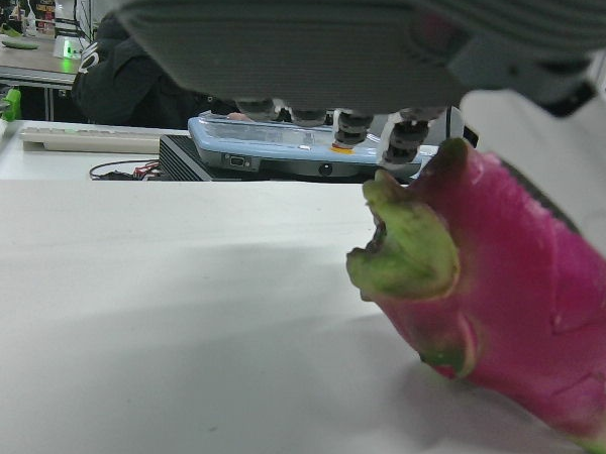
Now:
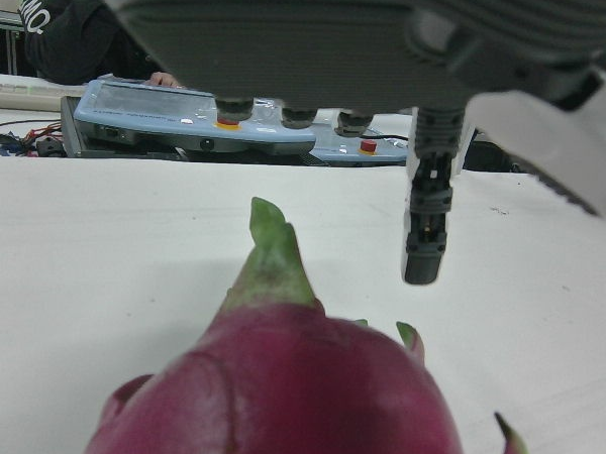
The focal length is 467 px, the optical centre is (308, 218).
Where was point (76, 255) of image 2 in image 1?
[293, 262]
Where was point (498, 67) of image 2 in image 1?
on the gripper
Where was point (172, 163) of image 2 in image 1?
[310, 185]
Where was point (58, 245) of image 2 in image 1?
[271, 254]
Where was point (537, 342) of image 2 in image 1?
out of view
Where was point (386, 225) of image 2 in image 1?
hidden
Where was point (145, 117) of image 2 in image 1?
[265, 145]
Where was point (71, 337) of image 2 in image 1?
[348, 333]
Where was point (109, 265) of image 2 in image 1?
[329, 270]
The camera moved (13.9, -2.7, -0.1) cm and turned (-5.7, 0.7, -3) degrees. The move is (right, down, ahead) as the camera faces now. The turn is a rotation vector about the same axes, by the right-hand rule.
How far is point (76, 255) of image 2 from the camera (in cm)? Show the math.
Same point in image 1: (293, 262)
Lens distortion: small
Without the rotation = (293, 262) rotated by (5.7, -0.7, 3) degrees = (286, 214)
Parallax in x = 286 − 76 = 210 px
Pixels from centre = 286 − 308 = -22 px
Depth = (focal length × move right − pixels from centre × move ahead) / parallax = (467 × 13.9 − (-22) × (-0.1)) / 210 = (6491.3 − 2.2) / 210 = 6489.1 / 210 = 30.9 cm
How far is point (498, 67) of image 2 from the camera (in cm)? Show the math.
Same point in image 1: it moves with the camera, so can't triangulate
Depth by eye ≈ 7.4 cm
